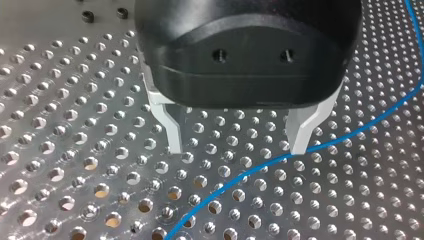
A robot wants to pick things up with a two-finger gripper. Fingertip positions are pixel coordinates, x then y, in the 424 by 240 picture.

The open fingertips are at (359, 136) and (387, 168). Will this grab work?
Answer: No

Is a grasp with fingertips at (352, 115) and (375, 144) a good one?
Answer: Yes

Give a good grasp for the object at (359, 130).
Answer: [[353, 120], [369, 141]]

